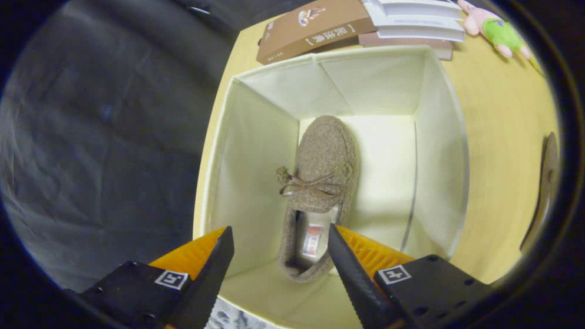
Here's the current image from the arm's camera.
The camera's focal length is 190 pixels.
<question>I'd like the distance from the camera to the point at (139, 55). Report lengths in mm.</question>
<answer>Estimated at 382 mm.</answer>
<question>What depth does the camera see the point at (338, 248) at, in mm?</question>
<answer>119 mm from the camera.</answer>
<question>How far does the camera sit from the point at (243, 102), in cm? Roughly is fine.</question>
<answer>Depth: 21 cm.</answer>
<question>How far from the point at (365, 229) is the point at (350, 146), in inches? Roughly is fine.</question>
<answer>Best guess: 5 in.</answer>
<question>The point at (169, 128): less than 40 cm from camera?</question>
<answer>No.</answer>
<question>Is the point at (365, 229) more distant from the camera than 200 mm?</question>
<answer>Yes.</answer>
